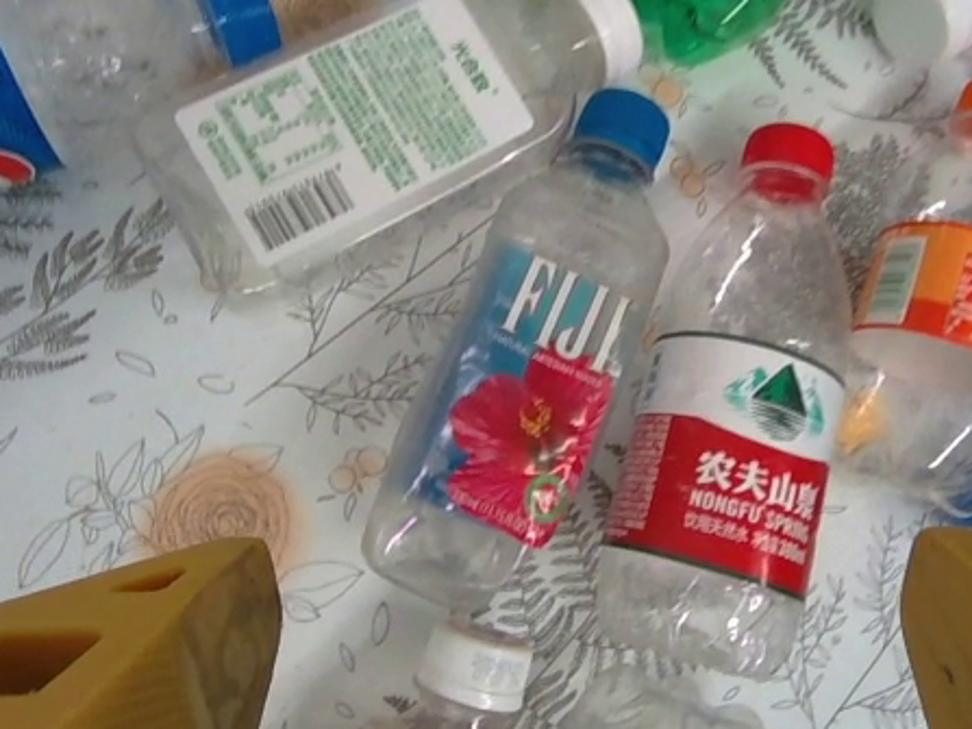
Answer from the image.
**Question:** Counting pixel columns from the left edge, does the Fiji bottle located at (531, 390) sit in a lower-numbered column than the red-labelled bottle located at (736, 434)?
**Answer:** yes

**Question:** Would light from a torch held at the red-labelled bottle located at (736, 434) have to travel right or left across the picture to reach the Fiji bottle located at (531, 390)?
**Answer:** left

